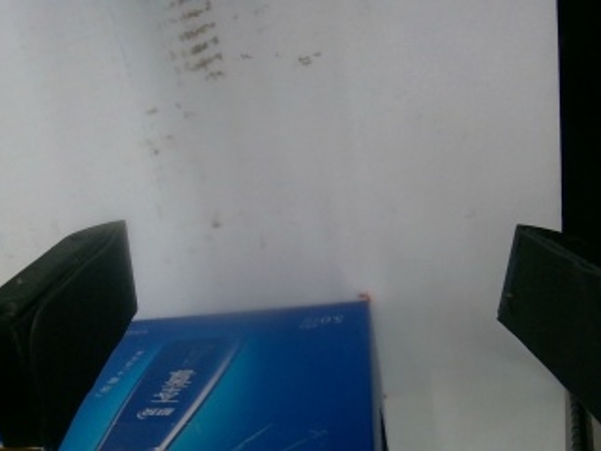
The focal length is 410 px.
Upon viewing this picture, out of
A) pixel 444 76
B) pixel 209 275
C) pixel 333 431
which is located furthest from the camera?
pixel 209 275

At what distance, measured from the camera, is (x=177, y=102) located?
1.027ft

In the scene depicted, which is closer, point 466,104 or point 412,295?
point 466,104

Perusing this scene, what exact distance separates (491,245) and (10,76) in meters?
0.41

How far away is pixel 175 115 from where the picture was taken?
1.036 feet

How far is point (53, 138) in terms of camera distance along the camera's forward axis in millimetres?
335

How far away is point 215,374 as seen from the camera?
0.869ft

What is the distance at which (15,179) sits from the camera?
35.1 cm

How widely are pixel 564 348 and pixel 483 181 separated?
0.798 ft

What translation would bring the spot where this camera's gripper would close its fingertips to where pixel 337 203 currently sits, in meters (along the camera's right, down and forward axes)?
(0.025, -0.024, 0.205)

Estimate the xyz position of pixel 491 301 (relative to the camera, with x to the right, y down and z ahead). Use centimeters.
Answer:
(14.8, 5.9, 32.6)

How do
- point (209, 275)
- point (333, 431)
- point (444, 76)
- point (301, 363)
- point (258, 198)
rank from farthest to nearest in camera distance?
1. point (209, 275)
2. point (258, 198)
3. point (444, 76)
4. point (301, 363)
5. point (333, 431)

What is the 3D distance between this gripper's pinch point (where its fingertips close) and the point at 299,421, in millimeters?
136

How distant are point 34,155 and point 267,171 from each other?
0.21 meters

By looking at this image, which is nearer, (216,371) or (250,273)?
(216,371)

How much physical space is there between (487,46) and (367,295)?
20.0cm

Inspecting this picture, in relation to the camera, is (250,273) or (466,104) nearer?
(466,104)

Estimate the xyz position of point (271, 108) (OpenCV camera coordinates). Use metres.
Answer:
(-0.022, -0.088, 0.305)

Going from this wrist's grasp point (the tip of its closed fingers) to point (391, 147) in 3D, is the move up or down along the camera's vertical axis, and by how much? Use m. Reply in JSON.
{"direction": "up", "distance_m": 0.065}

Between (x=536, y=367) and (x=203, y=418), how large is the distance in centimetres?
26.8

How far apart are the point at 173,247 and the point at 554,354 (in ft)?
1.02

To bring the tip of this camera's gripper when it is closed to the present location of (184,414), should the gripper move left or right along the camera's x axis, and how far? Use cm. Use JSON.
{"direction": "left", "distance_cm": 6.9}

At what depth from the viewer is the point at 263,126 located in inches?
12.19

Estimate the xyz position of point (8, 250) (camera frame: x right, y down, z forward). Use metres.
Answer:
(-0.281, 0.024, 0.373)

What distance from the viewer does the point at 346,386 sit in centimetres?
23.4

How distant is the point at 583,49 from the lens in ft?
1.10

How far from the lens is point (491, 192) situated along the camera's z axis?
0.995 feet
